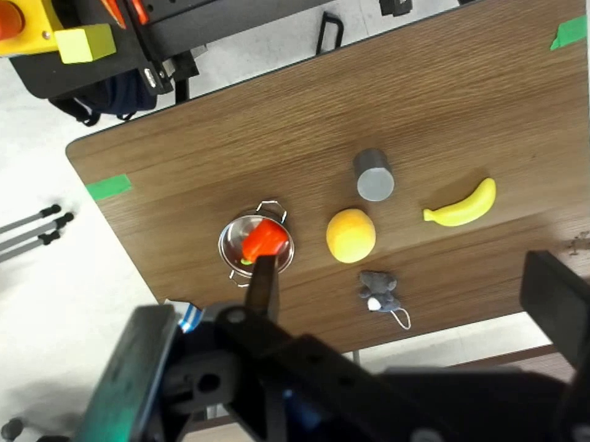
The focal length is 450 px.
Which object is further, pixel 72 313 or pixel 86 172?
pixel 72 313

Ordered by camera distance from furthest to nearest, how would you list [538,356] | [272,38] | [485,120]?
[272,38]
[538,356]
[485,120]

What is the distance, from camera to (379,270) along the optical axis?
64.1 cm

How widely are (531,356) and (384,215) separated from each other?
0.263 meters

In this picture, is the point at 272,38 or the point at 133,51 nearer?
the point at 133,51

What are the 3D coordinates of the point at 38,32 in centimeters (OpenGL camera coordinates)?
(-23.6, 17.4, -43.4)

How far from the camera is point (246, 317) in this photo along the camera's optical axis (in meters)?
0.115

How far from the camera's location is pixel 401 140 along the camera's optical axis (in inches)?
21.51

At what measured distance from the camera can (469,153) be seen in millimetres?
548

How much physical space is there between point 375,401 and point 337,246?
477mm

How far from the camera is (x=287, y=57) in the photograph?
3.735 feet

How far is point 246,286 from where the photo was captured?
67.0 centimetres

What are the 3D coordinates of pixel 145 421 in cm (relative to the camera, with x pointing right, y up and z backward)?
(-2.6, -3.6, -8.2)

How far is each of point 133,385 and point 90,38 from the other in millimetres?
436

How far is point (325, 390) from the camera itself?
81 millimetres

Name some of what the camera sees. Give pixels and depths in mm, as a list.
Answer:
- pepper (265,238): 589 mm
- pot (234,236): 622 mm

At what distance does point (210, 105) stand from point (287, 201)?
15.4 centimetres

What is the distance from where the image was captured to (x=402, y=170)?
56.5cm
